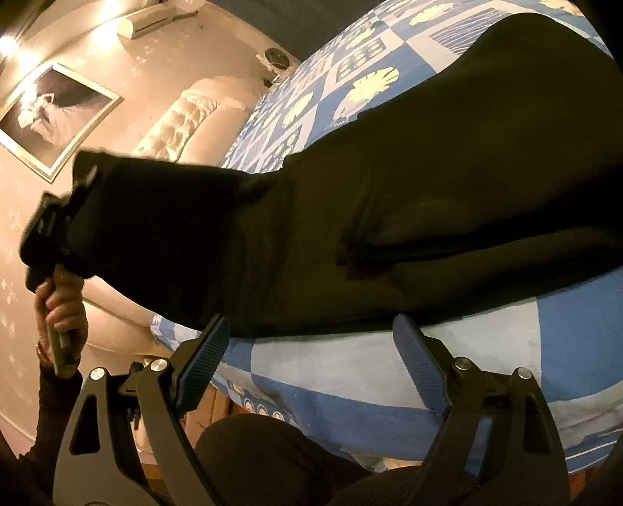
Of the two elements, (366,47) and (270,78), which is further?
(270,78)

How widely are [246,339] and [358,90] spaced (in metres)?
0.393

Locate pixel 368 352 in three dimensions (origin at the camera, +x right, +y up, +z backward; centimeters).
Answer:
(3.3, -5.9, -12.8)

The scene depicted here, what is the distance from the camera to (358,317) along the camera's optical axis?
0.131 m

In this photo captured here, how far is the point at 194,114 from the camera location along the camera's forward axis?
1.269 meters

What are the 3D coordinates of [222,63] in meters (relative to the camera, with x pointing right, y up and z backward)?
(-0.926, 1.934, -1.782)

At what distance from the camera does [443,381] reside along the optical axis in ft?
0.201

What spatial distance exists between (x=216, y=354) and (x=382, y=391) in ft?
0.285

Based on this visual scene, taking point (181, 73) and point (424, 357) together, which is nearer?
point (424, 357)

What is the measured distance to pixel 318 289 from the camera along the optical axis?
157 millimetres

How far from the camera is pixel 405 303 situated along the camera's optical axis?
11.1cm

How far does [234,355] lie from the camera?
0.244 m

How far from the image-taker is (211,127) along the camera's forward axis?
1270 mm

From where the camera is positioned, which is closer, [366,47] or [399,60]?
[399,60]

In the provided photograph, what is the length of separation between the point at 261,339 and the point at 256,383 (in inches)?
1.76

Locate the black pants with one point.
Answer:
(428, 202)

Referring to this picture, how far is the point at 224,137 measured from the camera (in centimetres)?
129.5

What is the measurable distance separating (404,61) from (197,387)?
417 millimetres
